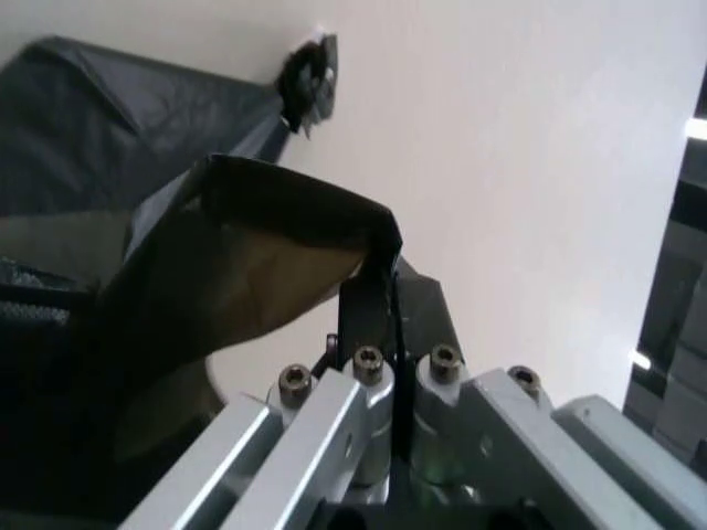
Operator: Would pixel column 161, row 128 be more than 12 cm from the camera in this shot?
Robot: yes
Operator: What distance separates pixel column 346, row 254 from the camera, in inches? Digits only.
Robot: 5.2
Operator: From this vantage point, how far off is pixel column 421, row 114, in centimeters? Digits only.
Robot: 51.5
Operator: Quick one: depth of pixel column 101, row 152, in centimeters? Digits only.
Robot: 27.0
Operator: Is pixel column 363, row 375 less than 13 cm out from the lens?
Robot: yes
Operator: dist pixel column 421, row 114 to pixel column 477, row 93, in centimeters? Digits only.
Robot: 12.2
